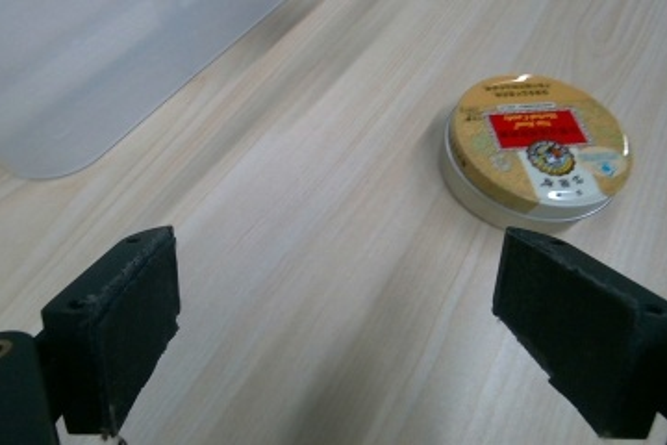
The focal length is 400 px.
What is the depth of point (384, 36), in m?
0.23
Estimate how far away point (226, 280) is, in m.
0.16
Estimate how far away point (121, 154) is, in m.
0.18
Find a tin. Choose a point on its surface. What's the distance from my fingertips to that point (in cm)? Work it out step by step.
Where the fingertips would meet: at (336, 249), depth ≈ 11.4 cm
Tin: at (536, 151), depth ≈ 15.7 cm
Forward = object depth − fingertip depth = 15.7 − 11.4 = 4.3 cm
Right of the fingertips ≈ 8.2 cm
Down from the fingertips ≈ -3.6 cm
Distance = √(forward² + right² + down²) = √(4.3² + 8.2² + (-3.6)²) = 9.9 cm
